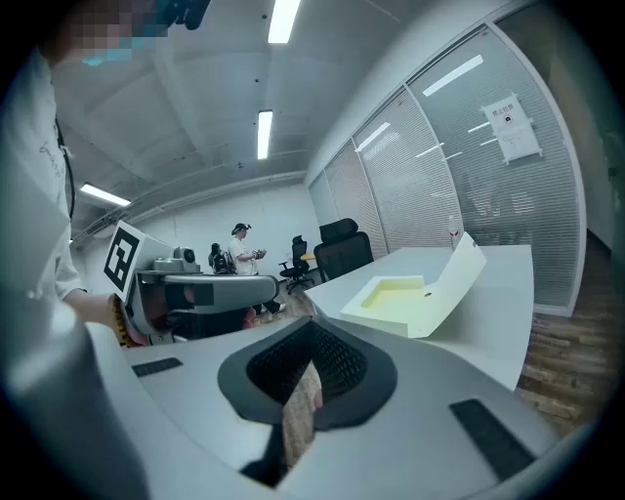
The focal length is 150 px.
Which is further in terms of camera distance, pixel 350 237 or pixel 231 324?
pixel 350 237

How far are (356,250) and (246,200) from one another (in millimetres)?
3347

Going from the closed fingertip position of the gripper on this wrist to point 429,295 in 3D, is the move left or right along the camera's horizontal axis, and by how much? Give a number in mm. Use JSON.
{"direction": "right", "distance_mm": 440}

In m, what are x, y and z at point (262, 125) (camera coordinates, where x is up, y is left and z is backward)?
(1.751, 0.745, -1.699)

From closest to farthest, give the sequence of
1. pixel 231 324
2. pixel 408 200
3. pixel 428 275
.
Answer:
pixel 231 324, pixel 428 275, pixel 408 200

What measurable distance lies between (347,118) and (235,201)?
3091mm

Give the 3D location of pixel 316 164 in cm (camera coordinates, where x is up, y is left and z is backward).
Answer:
(184.9, -5.9, -303.7)

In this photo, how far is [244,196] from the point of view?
3.50m

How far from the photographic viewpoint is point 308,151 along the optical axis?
318.2cm

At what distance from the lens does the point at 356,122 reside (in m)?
1.68

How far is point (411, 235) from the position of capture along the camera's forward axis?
1585mm

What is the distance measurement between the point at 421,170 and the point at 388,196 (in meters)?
0.56

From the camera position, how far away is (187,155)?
7.700 ft

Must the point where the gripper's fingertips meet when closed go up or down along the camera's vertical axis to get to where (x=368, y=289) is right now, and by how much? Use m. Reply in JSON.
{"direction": "down", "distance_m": 0.125}

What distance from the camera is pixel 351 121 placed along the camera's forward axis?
5.787ft

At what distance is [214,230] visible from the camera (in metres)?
3.27

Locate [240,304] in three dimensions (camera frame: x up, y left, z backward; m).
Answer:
(-0.052, 0.067, -0.122)

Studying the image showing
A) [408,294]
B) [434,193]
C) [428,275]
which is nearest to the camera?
[408,294]

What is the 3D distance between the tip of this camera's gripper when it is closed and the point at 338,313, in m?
0.53

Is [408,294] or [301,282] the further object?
[301,282]

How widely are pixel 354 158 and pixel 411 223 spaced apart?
1.28m

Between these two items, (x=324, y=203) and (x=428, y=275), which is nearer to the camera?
(x=428, y=275)

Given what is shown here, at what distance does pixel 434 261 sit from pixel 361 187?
66.83 inches

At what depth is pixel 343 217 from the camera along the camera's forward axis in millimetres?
2817

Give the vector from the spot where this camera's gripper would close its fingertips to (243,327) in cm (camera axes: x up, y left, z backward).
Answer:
(-3.8, 7.3, -4.0)

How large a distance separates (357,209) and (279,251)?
88.93 inches

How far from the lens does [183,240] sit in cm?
301.7
